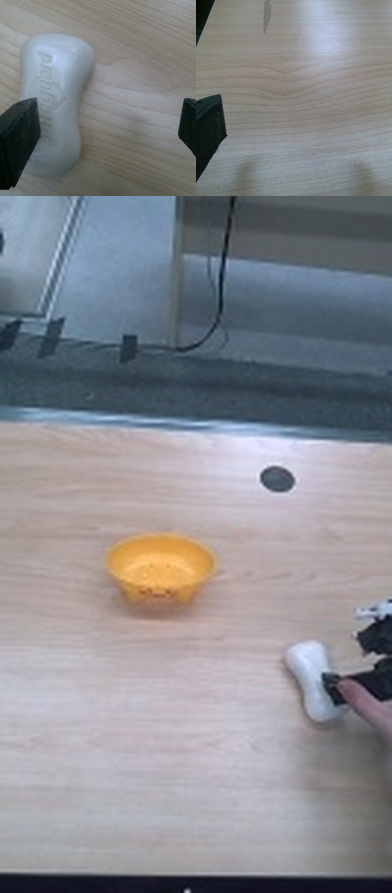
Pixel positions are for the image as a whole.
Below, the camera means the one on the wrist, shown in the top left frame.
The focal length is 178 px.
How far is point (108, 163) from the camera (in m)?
0.13
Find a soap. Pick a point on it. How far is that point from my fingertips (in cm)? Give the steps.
Where the fingertips would meet: pixel (109, 108), depth ≈ 11.2 cm
Soap: pixel (55, 94), depth ≈ 10.7 cm
Ahead = object depth - fingertip depth = 10.7 - 11.2 = -0.5 cm
Right of the fingertips ≈ -3.3 cm
Down from the fingertips ≈ -0.9 cm
Straight-line distance = sqrt(ahead^2 + right^2 + down^2) = sqrt((-0.5)^2 + (-3.3)^2 + (-0.9)^2) = 3.5 cm
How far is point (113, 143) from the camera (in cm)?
13.2
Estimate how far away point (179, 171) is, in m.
0.13
